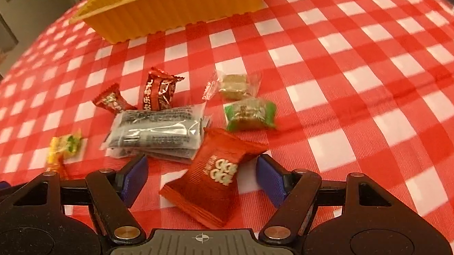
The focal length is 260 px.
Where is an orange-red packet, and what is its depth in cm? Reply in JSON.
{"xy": [203, 193], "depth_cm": 14.9}
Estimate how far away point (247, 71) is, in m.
0.24
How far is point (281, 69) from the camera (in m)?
0.23
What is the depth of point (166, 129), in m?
0.19
